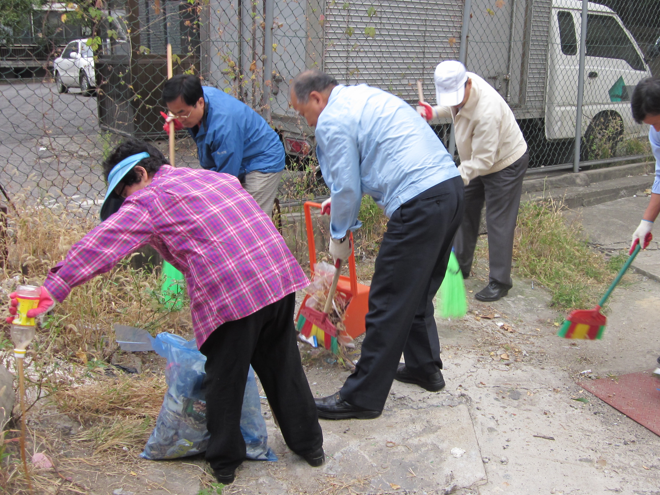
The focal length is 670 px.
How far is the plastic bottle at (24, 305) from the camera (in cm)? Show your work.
Edge pixels: (28, 285), (24, 325)
Physical size ≈ 12.0 cm
Size in the image = √((28 − 24)² + (325 − 285)²) = 40 px
Distance = focal length × physical size ÷ size in the image = 670 × 12.0 ÷ 40 = 201.0 cm
